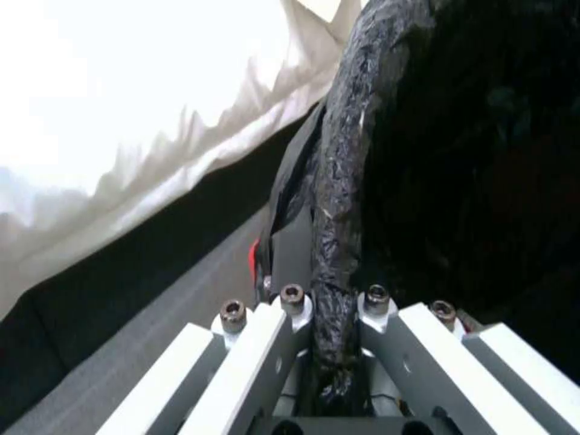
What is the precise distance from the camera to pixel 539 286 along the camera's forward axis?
21.0cm

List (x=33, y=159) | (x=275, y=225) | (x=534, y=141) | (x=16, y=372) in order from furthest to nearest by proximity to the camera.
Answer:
(x=16, y=372), (x=33, y=159), (x=534, y=141), (x=275, y=225)

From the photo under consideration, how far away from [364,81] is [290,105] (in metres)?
0.433

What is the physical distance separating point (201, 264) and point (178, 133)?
0.626 ft

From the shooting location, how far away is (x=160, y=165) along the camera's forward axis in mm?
330

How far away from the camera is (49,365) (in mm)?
324

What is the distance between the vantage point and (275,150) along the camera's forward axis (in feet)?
1.901

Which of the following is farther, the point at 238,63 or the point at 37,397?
the point at 238,63

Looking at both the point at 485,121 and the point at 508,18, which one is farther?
the point at 485,121

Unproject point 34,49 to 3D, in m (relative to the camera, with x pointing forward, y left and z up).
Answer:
(0.243, 0.213, 0.105)

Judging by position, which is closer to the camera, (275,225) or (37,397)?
(275,225)

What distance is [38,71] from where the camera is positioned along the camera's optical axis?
0.244 meters

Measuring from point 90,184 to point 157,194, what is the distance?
3.06 inches

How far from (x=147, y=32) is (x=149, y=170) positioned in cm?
11.1

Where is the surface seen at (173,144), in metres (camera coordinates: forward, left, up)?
(0.341, 0.136, 0.066)

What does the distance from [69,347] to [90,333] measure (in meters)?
0.022

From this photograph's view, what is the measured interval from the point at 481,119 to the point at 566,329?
0.134m

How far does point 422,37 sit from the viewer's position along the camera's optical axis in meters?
0.118

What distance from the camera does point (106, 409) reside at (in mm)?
357

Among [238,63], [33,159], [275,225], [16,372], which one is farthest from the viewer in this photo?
[238,63]

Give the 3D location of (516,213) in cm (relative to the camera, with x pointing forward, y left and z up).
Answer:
(19.9, -15.2, 0.3)

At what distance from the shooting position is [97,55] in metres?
0.279

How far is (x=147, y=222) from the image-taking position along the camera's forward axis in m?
0.382
